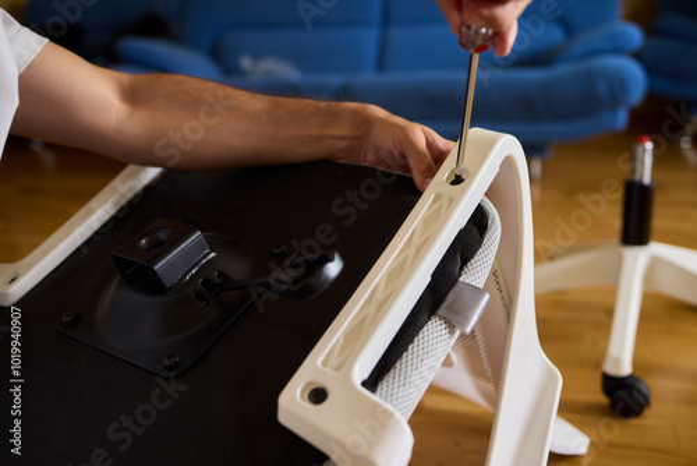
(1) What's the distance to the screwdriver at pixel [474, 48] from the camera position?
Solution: 89.7 cm from the camera.
